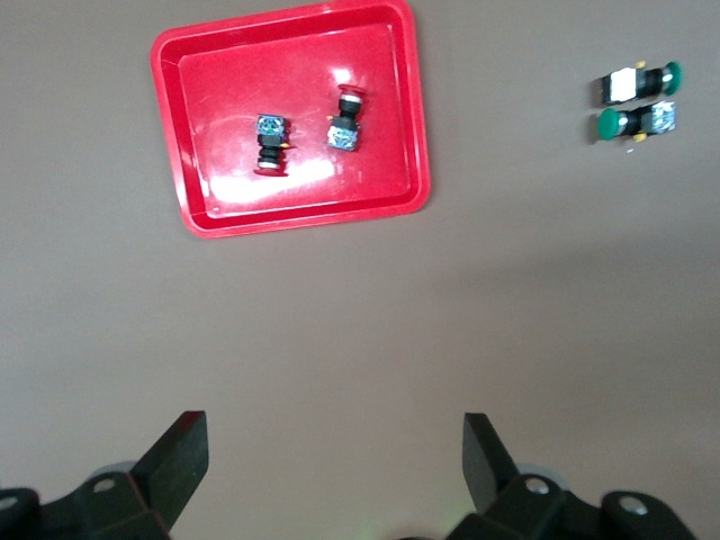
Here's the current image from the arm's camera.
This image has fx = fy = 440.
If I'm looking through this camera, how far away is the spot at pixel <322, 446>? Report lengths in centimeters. The spot at pixel <322, 446> sits about 67.4cm away.
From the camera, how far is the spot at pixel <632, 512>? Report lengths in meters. It's 0.093m away.
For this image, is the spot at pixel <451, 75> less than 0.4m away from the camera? No.
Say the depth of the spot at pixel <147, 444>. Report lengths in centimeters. 69.2cm or so.
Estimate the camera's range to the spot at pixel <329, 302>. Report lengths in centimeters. Depth: 62.7cm.
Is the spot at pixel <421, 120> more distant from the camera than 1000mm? No.
